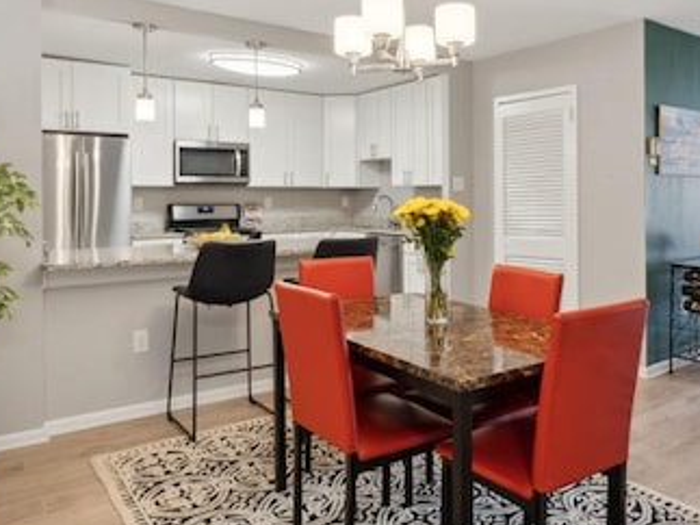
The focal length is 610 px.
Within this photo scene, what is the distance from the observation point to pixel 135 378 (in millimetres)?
3775

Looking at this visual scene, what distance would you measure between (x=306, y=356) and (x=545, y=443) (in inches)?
32.8

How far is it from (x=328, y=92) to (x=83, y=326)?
3874 millimetres

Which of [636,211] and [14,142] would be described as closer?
[14,142]

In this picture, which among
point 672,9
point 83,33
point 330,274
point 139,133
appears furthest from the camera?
point 139,133

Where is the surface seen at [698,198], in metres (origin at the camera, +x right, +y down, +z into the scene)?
(2.64, -0.48, 4.31)

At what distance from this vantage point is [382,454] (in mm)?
2028

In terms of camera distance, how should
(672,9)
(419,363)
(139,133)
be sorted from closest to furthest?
(419,363), (672,9), (139,133)

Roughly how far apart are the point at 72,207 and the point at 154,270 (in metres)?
1.42

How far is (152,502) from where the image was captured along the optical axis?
9.05ft

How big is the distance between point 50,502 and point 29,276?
1.10m

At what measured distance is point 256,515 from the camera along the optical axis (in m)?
2.59

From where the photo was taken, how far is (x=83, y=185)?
4782mm

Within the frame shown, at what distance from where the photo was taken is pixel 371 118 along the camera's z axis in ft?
20.7

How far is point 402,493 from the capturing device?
2.74 meters

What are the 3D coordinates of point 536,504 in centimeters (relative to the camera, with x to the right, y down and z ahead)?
(51, 65, 171)

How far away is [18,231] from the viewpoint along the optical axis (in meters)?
2.76

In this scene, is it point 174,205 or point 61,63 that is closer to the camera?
point 61,63

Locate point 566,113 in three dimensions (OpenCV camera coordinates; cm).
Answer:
(166, -113, 439)

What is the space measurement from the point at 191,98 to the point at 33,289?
10.1ft

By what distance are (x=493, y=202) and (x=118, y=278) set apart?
2.96 metres

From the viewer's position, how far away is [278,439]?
105 inches
